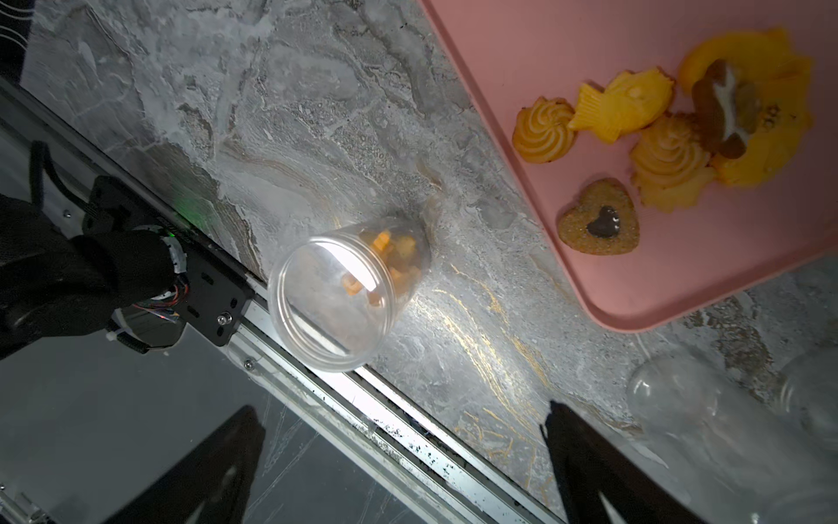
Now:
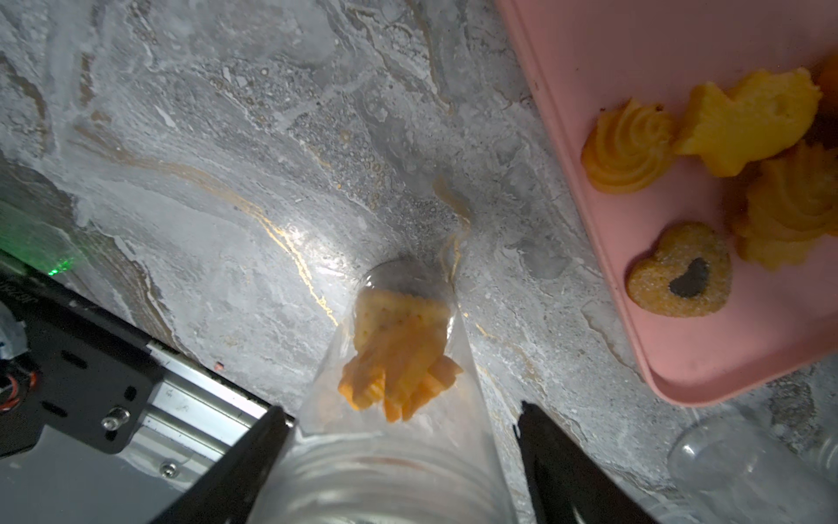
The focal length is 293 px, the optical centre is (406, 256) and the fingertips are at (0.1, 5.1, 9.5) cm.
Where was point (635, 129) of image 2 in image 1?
[541, 116]
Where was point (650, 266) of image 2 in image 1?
[570, 213]
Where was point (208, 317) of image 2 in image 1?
[280, 256]
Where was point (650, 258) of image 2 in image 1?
[572, 208]
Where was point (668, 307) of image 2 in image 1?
[588, 244]
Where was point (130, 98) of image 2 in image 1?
[251, 126]
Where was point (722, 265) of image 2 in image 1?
[626, 210]
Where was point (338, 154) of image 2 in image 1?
[358, 149]
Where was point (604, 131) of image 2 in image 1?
[522, 120]
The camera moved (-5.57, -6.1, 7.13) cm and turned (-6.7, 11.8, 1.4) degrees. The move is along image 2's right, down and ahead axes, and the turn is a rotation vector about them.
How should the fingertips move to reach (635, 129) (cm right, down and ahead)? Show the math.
Match in image 1: (541, 116)
Lens distortion: small
Corrected for the turn = (541, 116) rotated by (6.7, -11.8, -1.4) degrees = (476, 80)
Disparity in x = 476 − 635 = -159 px
Pixels from centre = 476 − 406 = 70 px
Depth = (focal length × move right − pixels from centre × move ahead) / disparity = (293 × (-5.57) − 70 × 7.13) / (-159) = (-1632.01 − 499.1) / (-159) = -2131.11 / (-159) = 13.4 cm
Right of the camera ≈ 10.5 cm
Down from the camera ≈ -5.4 cm
Offset = (right, down, depth) − fingertips = (10.5, -5.4, 13.4) − (0.1, 5.1, 9.5) = (10.4, -10.5, 3.9) cm
Would the fingertips close on that exact spot? no
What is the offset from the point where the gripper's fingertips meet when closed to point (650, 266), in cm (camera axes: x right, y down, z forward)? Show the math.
Match in image 1: (570, 213)
Lens distortion: small
Corrected for the turn = (570, 213) rotated by (6.7, -11.8, -1.4) degrees = (499, 179)
Disparity in x = 499 − 650 = -151 px
Pixels from centre = 499 − 406 = 93 px
Depth = (focal length × move right − pixels from centre × move ahead) / disparity = (293 × (-5.57) − 93 × 7.13) / (-151) = (-1632.01 − 663.09) / (-151) = -2295.1 / (-151) = 15.2 cm
Right of the camera = (x − centre x) × depth / focal length = (650 − 406) × 15.2 / 293 = 12.7 cm
Down from the camera = (y − centre y) × depth / focal length = (266 − 256) × 15.2 / 293 = 0.5 cm
Offset = (right, down, depth) − fingertips = (12.7, 0.5, 15.2) − (0.1, 5.1, 9.5) = (12.6, -4.6, 5.7) cm
Would the fingertips close on that exact spot? no
